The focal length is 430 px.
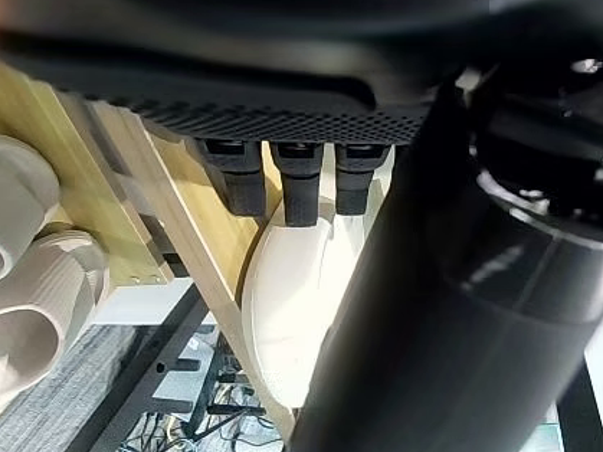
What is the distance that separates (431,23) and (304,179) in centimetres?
11.2

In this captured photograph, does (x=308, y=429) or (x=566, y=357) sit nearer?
(x=566, y=357)

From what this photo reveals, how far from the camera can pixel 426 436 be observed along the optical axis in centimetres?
6.0

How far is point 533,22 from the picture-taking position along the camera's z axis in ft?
0.151

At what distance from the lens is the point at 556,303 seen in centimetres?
4.9

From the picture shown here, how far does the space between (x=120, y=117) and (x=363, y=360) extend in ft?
0.414

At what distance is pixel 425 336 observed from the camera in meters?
0.055

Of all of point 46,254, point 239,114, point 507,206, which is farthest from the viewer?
point 46,254

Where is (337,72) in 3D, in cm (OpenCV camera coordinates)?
(0.5, -2.0, 5.7)

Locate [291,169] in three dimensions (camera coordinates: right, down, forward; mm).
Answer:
(-3, -19, 149)

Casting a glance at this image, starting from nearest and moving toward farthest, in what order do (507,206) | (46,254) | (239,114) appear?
1. (507,206)
2. (239,114)
3. (46,254)

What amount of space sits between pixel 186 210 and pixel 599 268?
150mm

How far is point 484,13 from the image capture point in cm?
4.5

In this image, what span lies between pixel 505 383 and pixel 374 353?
18 mm

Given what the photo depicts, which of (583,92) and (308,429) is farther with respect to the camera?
(308,429)

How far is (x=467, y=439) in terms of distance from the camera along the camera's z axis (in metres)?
0.059

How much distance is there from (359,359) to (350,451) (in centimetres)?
1.6

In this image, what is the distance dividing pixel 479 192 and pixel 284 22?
1.15 inches

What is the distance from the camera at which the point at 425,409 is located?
58 mm

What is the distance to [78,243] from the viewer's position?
16.51 inches

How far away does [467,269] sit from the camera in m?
0.051

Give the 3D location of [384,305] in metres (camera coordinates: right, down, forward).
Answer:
(0.012, 0.011, 0.059)
